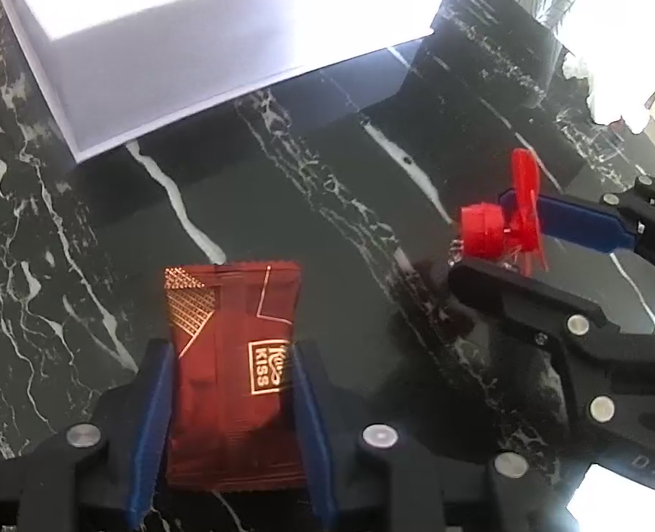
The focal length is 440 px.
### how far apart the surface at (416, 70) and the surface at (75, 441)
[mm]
232 mm

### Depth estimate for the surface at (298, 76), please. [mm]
198 mm

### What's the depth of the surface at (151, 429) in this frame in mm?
81 mm

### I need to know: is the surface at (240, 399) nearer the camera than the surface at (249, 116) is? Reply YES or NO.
YES

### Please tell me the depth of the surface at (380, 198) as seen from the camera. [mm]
179 mm

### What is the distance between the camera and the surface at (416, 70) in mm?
226 mm

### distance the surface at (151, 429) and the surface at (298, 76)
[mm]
172 mm

